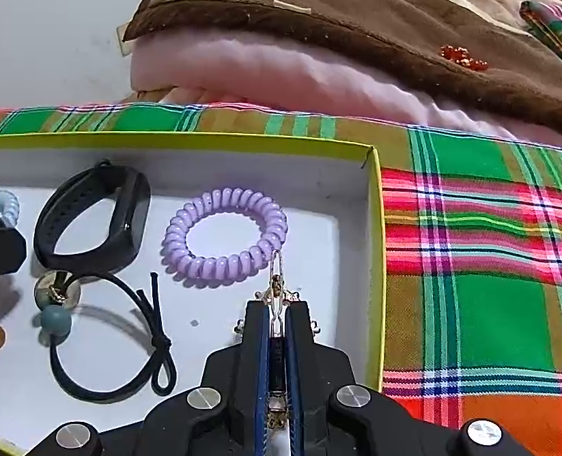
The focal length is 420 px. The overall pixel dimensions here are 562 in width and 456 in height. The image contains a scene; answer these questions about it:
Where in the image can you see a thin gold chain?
(276,280)

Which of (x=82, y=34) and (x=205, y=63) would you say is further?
(x=82, y=34)

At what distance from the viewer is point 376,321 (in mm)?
123

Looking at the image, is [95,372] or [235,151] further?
[235,151]

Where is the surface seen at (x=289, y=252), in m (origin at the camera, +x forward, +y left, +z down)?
(0.177, -0.003, 0.010)

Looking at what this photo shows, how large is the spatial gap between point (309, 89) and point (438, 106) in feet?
0.378

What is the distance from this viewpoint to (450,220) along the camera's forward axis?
0.187m

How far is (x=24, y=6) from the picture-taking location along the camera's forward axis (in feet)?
2.441

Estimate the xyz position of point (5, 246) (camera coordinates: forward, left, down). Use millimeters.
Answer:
(143, 110, 8)

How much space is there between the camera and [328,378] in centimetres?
9.0

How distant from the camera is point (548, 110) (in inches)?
11.95

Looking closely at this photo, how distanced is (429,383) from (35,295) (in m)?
0.154

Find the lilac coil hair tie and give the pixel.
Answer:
(226,244)

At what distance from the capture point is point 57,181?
0.217 metres

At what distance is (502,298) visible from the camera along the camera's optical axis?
0.506ft

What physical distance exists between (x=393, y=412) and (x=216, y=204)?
0.138m

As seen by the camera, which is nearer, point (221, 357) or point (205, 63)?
point (221, 357)

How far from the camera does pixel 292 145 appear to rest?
0.184m

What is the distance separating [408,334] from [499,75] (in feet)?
1.051

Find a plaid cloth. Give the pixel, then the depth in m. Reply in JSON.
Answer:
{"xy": [515, 243], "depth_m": 0.174}
